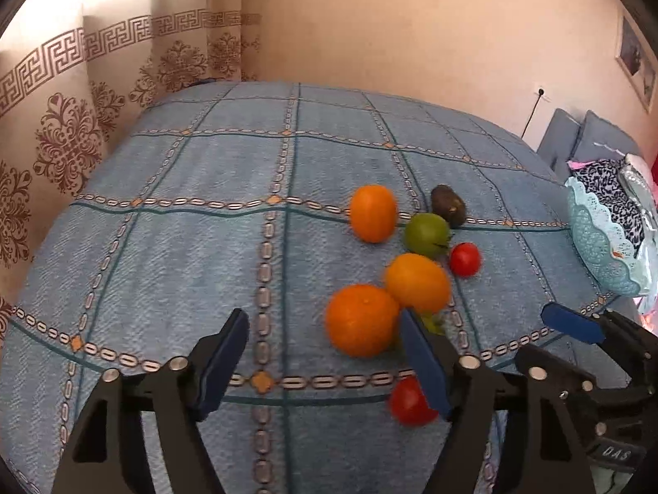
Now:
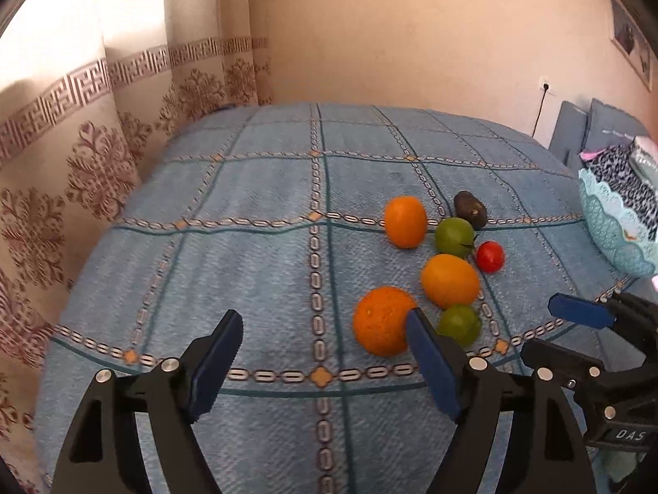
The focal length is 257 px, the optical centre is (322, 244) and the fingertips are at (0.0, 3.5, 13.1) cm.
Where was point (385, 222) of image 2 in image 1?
[350, 211]
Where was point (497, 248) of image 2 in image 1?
[474, 250]
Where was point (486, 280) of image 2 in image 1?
[458, 284]
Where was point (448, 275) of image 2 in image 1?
[415, 277]
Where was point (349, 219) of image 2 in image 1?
[311, 206]
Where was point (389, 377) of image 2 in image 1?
[338, 388]
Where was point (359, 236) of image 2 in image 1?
[320, 225]
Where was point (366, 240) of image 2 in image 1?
[328, 230]
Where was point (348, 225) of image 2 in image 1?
[309, 213]
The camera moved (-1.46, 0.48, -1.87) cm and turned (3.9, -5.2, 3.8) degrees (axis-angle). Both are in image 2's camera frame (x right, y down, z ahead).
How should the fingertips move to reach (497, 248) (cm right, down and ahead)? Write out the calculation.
In image 1: (474, 250)
Lens distortion: too large to triangulate
Depth by eye ≈ 17.7 cm
Right of the camera ≈ 14.5 cm
Down from the camera ≈ 0.3 cm
Offset = (right, down, depth) - fingertips = (14.5, 0.3, 17.7) - (0.0, 3.5, 13.1) = (14.5, -3.2, 4.6) cm
Between the fingers? no
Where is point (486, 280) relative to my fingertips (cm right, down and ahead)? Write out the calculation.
In image 1: (458, 284)
Lens distortion: too large to triangulate
Depth by eye ≈ 17.9 cm
Right of the camera ≈ 13.5 cm
Down from the camera ≈ 2.9 cm
Offset = (right, down, depth) - fingertips = (13.5, 2.9, 17.9) - (0.0, 3.5, 13.1) = (13.5, -0.6, 4.8) cm
Between the fingers? no
